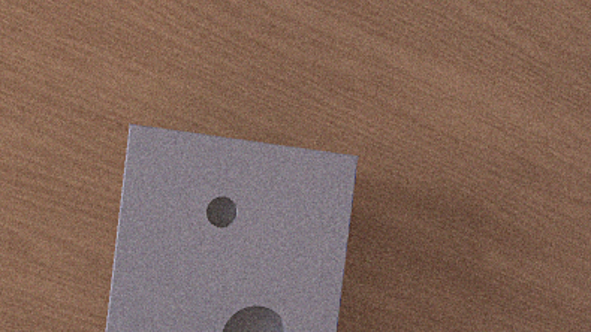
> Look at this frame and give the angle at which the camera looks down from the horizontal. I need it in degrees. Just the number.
78
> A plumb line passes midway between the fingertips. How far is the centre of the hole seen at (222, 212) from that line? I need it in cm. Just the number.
3.3
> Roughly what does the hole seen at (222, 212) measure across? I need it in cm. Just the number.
1.0
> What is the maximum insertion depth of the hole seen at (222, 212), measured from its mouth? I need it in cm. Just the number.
0.4
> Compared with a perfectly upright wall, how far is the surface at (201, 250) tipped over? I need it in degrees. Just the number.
90
